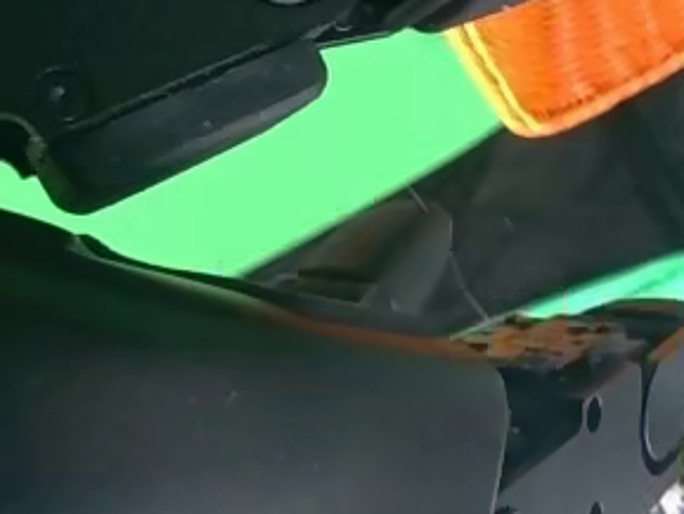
ok so the spot at [155, 233] and the spot at [306, 444], which one is further away from the camera in this shot
Answer:
The spot at [155, 233]
Please compare the spot at [252, 162] and the spot at [552, 460] and say which is nearer to the camera.
Answer:
The spot at [552, 460]
Okay, the spot at [424, 474] versus the spot at [306, 162]: which one's closer to the camera?
Answer:
The spot at [424, 474]
Give me the direct distance from the spot at [306, 162] to the spot at [155, 233]. Answer in mm.
Answer:
97 millimeters
I want to know how far the spot at [306, 444] is from the spot at [102, 188]. Answer in mm.
Answer:
30 millimeters
Give me the range from the camera to the spot at [102, 188]. Answer in mm.
Answer:
82 millimeters
Let me check the distance from the spot at [424, 474] to the spot at [552, 460]. Answer in mm.
Answer:
25 millimeters
